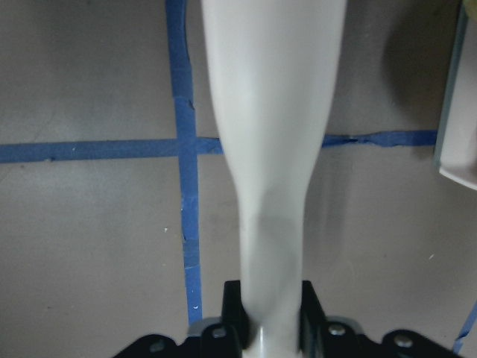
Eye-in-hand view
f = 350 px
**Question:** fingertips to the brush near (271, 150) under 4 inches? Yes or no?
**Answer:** Yes

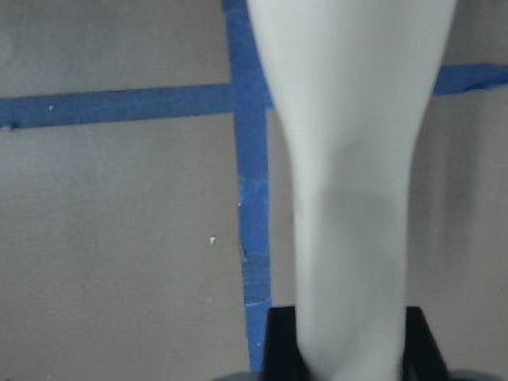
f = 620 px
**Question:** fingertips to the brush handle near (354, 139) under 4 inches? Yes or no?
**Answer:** Yes

